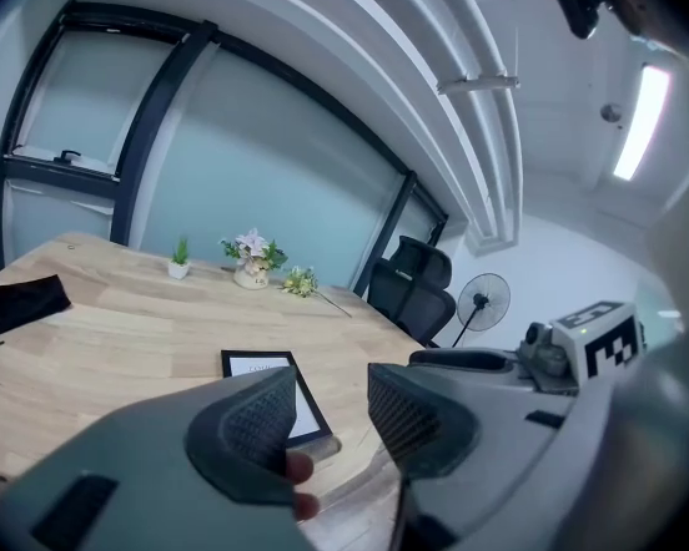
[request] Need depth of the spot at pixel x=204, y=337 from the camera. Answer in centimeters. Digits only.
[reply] 31.6
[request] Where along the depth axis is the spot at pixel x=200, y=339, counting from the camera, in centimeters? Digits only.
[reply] 30.5
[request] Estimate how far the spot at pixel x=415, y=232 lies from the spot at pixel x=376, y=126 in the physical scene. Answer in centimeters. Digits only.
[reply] 112.7
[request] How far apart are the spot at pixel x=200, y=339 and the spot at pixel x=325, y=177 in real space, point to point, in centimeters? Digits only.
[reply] 112.8
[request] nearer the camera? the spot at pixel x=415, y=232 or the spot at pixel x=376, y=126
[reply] spot at pixel x=376, y=126
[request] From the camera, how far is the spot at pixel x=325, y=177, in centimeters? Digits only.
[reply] 111.7
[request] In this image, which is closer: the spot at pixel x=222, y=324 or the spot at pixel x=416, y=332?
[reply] spot at pixel x=222, y=324
